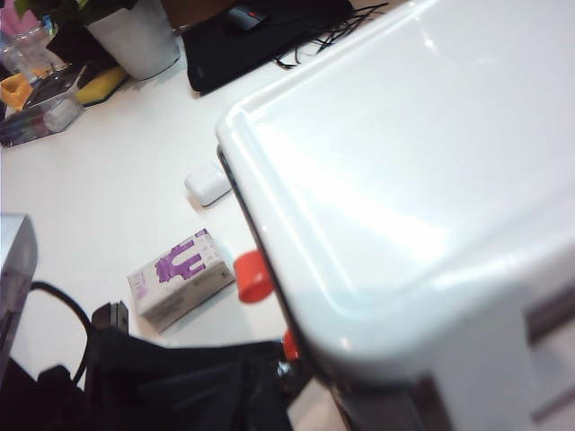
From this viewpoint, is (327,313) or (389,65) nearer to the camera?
(327,313)

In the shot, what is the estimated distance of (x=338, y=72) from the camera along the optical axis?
15.2 centimetres

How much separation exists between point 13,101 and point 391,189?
1.228m

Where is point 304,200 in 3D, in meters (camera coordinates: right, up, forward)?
(0.003, 0.004, 0.107)

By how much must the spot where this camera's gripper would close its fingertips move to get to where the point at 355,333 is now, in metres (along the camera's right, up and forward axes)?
(0.020, 0.015, -0.021)

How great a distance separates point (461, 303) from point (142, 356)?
5.09 inches

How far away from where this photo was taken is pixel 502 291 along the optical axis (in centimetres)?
7.2

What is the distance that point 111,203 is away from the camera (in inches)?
19.71

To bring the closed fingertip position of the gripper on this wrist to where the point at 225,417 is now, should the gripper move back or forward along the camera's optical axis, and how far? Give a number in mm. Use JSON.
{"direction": "back", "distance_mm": 18}

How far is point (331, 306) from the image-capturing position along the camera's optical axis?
8.1cm

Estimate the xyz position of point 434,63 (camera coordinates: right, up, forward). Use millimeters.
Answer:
(46, 49, 132)

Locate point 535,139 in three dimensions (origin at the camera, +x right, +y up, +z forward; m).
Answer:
(0.054, 0.017, 0.092)

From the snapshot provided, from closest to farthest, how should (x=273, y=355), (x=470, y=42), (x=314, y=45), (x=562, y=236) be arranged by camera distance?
1. (x=562, y=236)
2. (x=470, y=42)
3. (x=273, y=355)
4. (x=314, y=45)

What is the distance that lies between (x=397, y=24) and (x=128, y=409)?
0.179m

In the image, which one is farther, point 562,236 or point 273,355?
point 273,355

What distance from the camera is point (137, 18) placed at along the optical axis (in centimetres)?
75.0

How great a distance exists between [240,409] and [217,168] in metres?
0.358

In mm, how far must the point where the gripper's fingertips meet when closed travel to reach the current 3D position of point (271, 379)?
10

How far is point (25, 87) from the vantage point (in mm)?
1052

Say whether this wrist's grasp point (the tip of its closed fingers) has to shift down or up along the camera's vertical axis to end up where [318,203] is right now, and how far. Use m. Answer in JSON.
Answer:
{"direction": "up", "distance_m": 0.040}

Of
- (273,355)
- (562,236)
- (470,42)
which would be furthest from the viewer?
(273,355)

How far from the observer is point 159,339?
0.308 meters

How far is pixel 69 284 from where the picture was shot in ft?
1.344

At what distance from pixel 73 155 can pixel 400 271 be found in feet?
2.354

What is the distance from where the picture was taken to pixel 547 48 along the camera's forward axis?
115 mm

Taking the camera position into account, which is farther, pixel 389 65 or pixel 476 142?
pixel 389 65
